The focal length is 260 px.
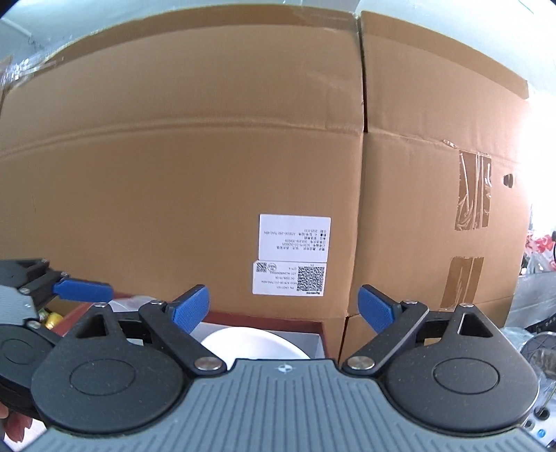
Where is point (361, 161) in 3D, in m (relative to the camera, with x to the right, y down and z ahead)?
(0.081, -0.064, 0.246)

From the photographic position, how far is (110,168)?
0.244 m

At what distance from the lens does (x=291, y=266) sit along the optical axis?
0.858 ft

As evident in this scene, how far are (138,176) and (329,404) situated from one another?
10.90 inches

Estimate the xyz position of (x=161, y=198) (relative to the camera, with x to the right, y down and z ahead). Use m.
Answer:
(-0.127, -0.028, 0.250)

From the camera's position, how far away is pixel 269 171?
247 millimetres

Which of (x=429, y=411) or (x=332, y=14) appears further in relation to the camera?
(x=332, y=14)

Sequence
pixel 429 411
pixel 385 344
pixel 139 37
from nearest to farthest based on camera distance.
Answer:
pixel 429 411
pixel 385 344
pixel 139 37

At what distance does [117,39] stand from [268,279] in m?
0.367

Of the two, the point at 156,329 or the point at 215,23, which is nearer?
the point at 156,329

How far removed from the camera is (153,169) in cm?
24.5

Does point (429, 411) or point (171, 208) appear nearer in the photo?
point (429, 411)

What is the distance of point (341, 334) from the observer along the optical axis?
275 mm

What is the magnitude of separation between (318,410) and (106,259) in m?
0.309

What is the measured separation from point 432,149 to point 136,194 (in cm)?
33.2

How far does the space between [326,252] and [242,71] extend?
0.208m

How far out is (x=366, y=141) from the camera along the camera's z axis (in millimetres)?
243

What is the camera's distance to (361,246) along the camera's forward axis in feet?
0.852

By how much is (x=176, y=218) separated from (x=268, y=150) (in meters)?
0.117

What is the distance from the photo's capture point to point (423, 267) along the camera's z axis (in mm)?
265

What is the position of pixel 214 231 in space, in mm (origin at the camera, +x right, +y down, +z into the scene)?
(-68, 7, 255)

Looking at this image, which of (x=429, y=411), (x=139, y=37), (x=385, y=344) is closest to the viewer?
(x=429, y=411)

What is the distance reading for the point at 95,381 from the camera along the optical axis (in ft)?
0.130
